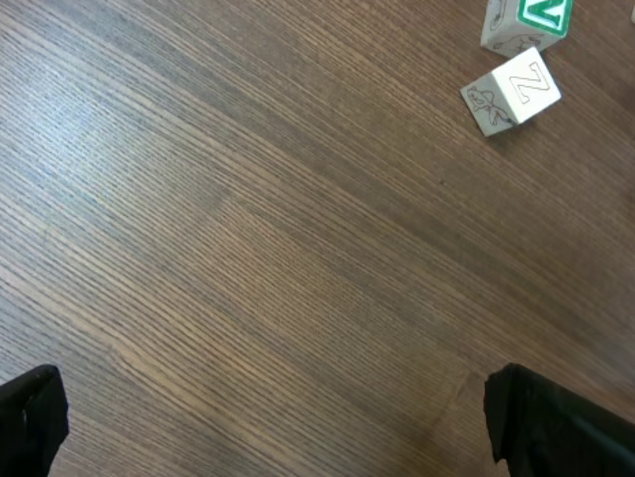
wrist cam up-down from the gripper axis to the plain pale wooden cube at pixel x=515, y=92 - Up 3.7cm
